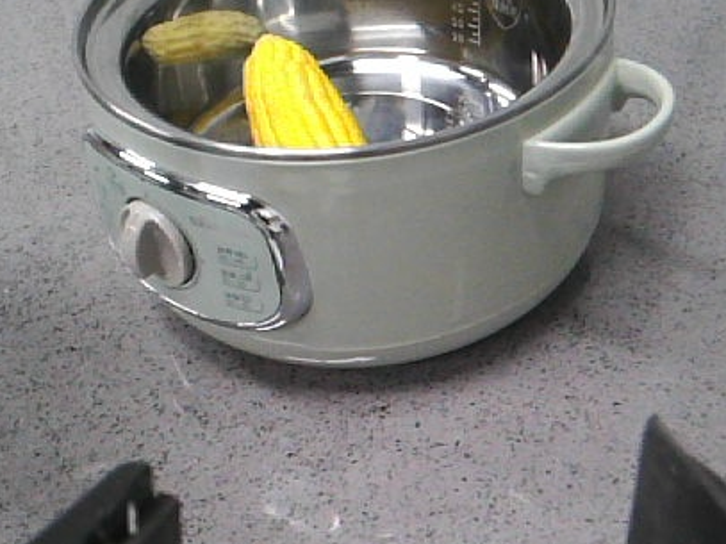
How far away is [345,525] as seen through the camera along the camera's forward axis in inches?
14.05

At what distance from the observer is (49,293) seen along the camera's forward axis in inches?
18.60

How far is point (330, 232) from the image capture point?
13.11 inches

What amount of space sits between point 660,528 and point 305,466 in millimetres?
288

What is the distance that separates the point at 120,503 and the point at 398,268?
0.253 m

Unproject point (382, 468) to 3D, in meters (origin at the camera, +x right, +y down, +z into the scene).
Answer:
(0.008, 0.084, 0.375)

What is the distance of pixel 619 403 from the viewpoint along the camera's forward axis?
0.389 meters

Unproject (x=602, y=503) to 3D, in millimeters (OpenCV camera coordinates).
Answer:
(97, 94, 354)

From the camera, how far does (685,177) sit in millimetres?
500

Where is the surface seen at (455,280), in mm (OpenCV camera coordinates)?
(38, 4, 360)

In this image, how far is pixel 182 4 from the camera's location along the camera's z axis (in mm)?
451

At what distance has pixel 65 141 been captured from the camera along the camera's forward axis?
0.578 meters

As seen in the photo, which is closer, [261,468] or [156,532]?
[156,532]

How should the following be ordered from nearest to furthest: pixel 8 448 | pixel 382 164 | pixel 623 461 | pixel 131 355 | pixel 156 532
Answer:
pixel 156 532, pixel 382 164, pixel 623 461, pixel 8 448, pixel 131 355

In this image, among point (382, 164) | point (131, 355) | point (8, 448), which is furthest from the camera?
point (131, 355)

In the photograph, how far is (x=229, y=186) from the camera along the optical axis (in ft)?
1.085

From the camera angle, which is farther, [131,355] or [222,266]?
[131,355]

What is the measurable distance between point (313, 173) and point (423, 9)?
0.210 meters

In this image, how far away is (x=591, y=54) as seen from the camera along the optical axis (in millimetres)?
343

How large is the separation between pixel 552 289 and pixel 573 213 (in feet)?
0.138

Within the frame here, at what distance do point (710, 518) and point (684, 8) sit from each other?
62.1cm

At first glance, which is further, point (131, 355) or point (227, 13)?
point (227, 13)

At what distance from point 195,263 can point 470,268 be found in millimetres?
112
